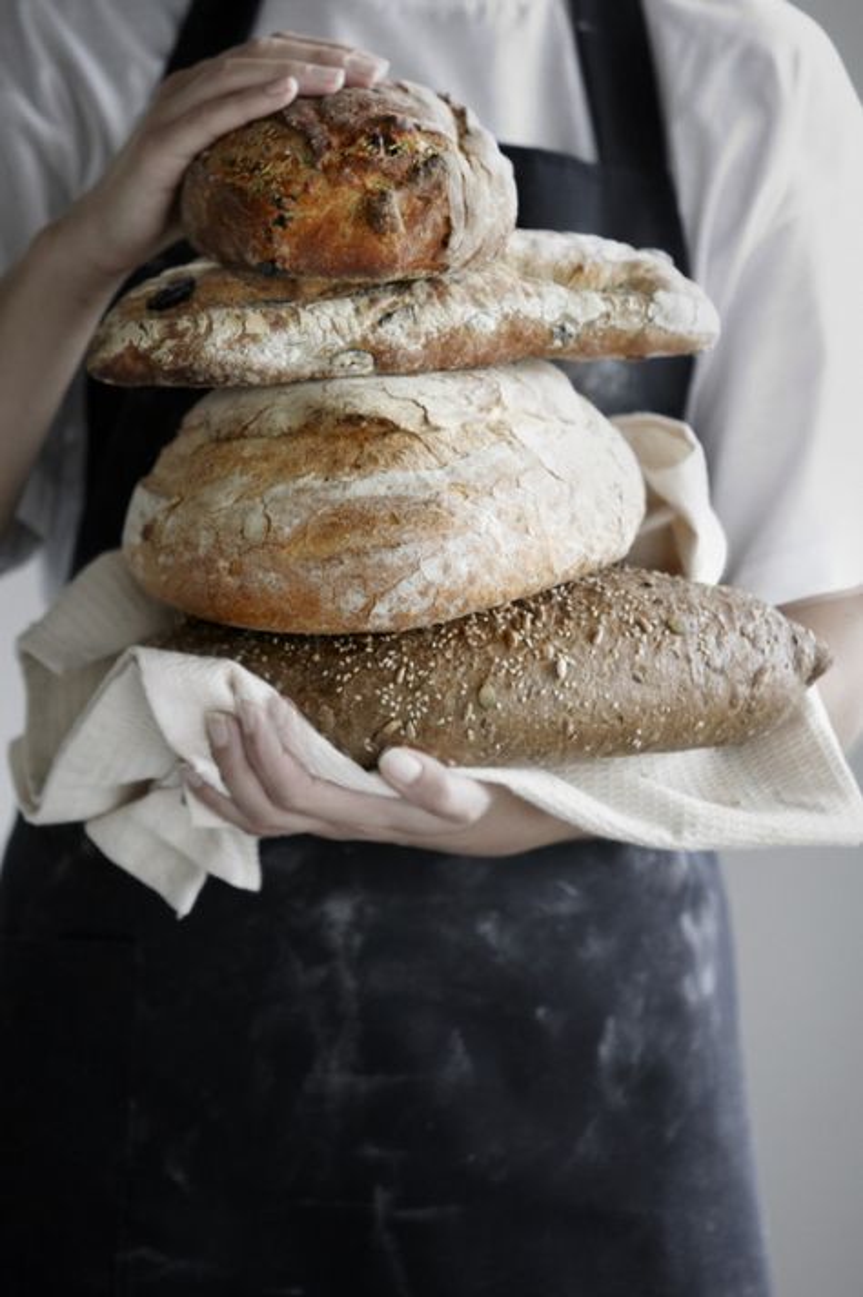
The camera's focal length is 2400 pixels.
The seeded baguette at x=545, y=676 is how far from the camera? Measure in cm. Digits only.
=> 116.5
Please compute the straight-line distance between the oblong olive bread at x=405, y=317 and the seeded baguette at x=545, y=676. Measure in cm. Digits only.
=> 18.5
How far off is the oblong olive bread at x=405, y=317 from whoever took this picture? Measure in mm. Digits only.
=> 1131
